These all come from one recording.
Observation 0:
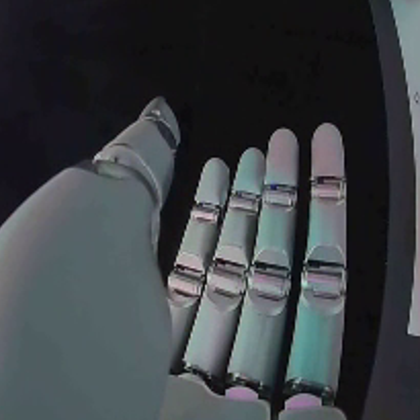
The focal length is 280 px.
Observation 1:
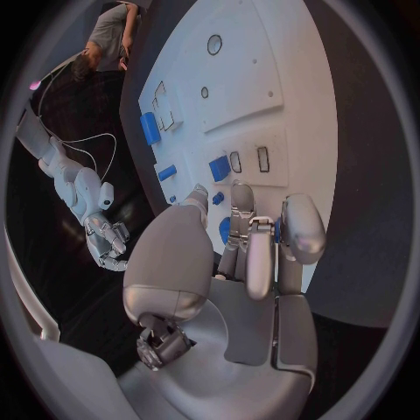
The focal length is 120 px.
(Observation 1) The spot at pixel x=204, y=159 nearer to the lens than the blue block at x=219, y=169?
No

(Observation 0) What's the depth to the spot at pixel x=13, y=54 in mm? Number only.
844

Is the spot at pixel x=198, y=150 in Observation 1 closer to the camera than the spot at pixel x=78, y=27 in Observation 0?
Yes

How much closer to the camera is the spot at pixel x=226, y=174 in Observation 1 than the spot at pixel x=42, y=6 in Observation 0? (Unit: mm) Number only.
743

